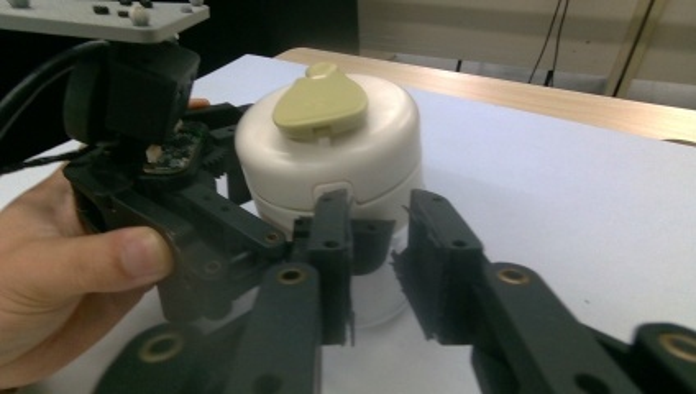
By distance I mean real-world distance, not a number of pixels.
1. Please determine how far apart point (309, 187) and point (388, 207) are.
2.9 cm.
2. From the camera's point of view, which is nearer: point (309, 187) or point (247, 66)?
Point (309, 187).
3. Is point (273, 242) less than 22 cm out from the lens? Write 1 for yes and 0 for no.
1
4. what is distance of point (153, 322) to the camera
21.8 cm.
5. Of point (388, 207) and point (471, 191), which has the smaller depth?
Point (388, 207).
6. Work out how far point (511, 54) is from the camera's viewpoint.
132.2 cm.
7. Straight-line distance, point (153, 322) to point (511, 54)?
145.5 cm.
